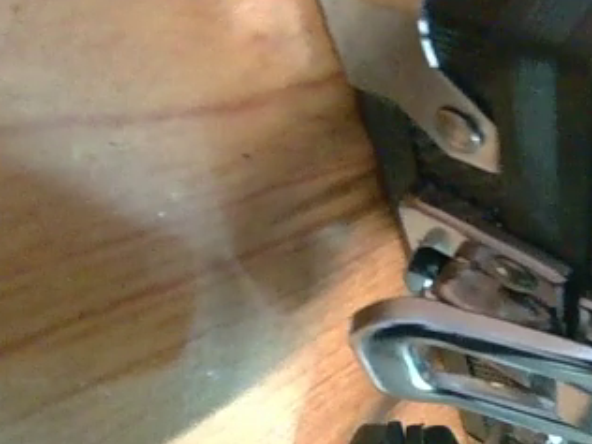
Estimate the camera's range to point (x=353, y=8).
About 2.8 in.
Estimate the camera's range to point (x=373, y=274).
About 4.3 in.
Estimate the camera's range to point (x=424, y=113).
About 2.9 in.
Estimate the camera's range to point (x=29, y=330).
About 2.6 in.
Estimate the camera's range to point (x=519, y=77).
About 2.3 in.
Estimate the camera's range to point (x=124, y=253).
About 2.8 in.
